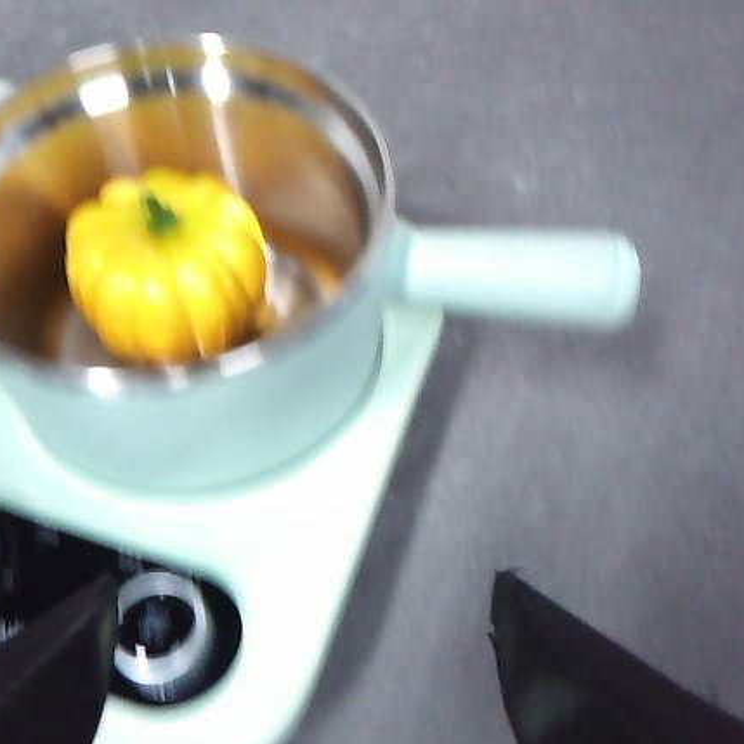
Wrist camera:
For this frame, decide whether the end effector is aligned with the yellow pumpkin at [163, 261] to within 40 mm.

Nope

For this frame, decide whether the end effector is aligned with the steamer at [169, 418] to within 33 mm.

Nope

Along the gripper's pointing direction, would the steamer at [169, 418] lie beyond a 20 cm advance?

Nope

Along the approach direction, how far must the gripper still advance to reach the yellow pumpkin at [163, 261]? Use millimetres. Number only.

188

